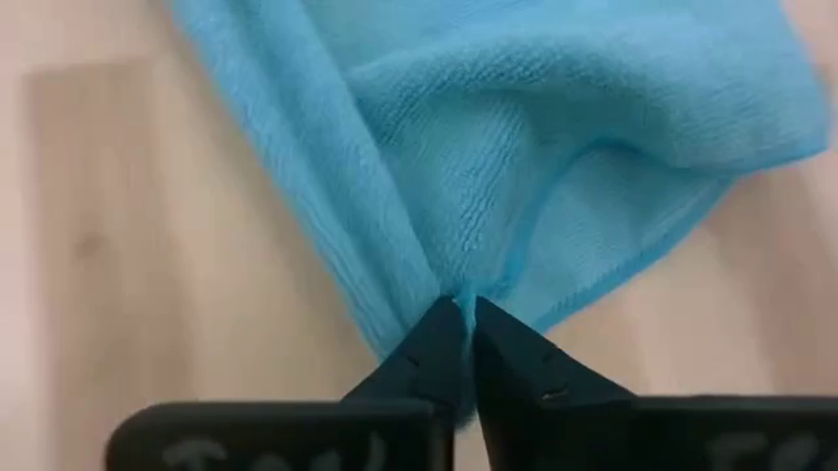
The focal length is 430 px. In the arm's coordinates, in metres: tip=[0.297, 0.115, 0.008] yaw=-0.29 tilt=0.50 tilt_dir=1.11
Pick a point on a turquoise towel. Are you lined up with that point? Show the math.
Turquoise towel: at (504, 141)
Spot straight below the gripper: (446, 306)
Gap right in the image ~ 0.016 m
Gap up in the image ~ 0.051 m
Image right, in the arm's axes = (cos(yaw), sin(yaw)) = (cos(-0.29), sin(-0.29)) = (0.958, -0.286)
Image up, in the arm's axes = (-sin(yaw), cos(yaw)) = (0.286, 0.958)
Move = gap right * image right + gap up * image up = 0.016 * (0.958, -0.286) + 0.051 * (0.286, 0.958) = (0.030, 0.044) m
New position = tip + move = (0.297, 0.115) + (0.030, 0.044) = (0.327, 0.159) m
Length of the move = sqrt(0.030**2 + 0.044**2) = 0.053 m
Lined up (within 0.02 m)? 0.053 >= 0.02, so no
